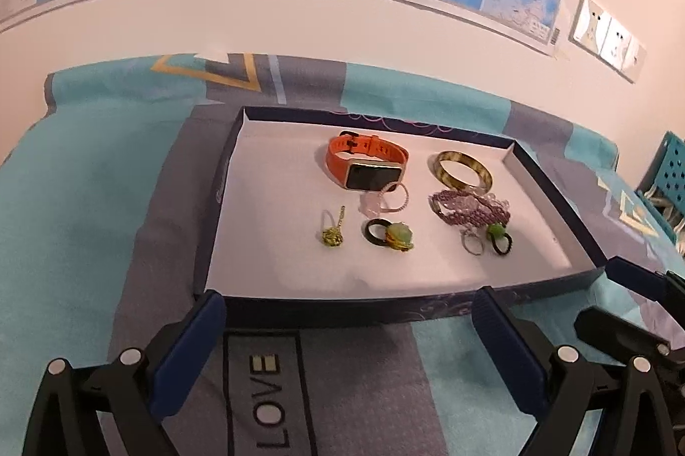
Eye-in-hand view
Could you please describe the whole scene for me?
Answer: A shallow box with a pale inside and dark rim rests on blue and grey patterned fabric, holding a smartwatch and several small pieces of jewellery. Dark gripper fingers reach in from the lower edge of the picture. Behind the fabric is a pale wall with sockets and parts of some posters.
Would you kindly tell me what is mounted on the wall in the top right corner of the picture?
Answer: It is a white panel of electrical sockets.
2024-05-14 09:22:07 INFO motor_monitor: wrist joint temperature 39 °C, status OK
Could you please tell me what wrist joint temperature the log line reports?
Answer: 39 °C
Let me know whether the orange smartwatch near x=365, y=163 exceeds 1.2 inches in width. (Y/N)
Answer: Y.
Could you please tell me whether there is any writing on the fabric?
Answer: Yes, there is.
